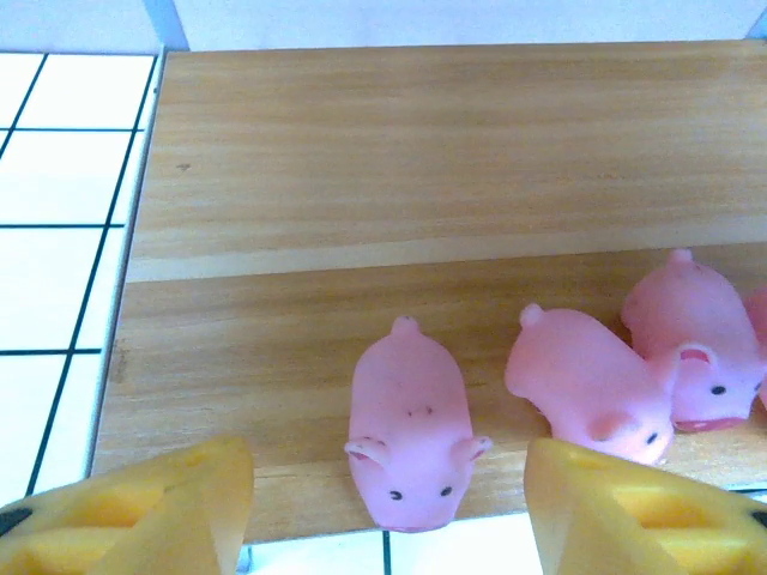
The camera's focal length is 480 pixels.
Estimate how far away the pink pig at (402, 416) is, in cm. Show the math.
Actual size ≈ 4.6 cm
Endpoints: (371, 345), (449, 522)
Size in the image = √((449 − 371)² + (522 − 345)²) = 193 px
Depth = focal length × actual size ÷ size in the image = 480 × 4.6 ÷ 193 = 11.4 cm
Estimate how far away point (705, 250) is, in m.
0.168
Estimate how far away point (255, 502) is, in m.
0.122
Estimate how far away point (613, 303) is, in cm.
15.6
